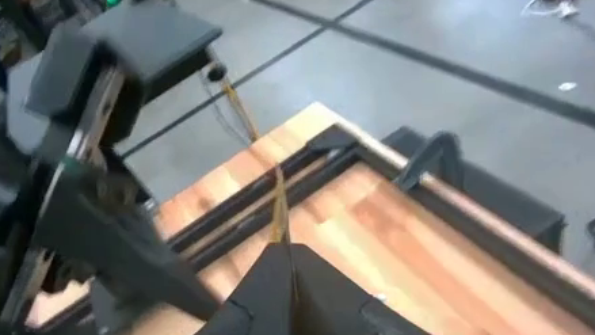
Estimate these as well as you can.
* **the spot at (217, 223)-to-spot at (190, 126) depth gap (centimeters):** 191
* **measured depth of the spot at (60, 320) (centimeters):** 57
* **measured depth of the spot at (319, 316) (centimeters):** 7
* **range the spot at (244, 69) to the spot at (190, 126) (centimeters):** 58
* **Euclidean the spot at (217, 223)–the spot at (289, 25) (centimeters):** 272
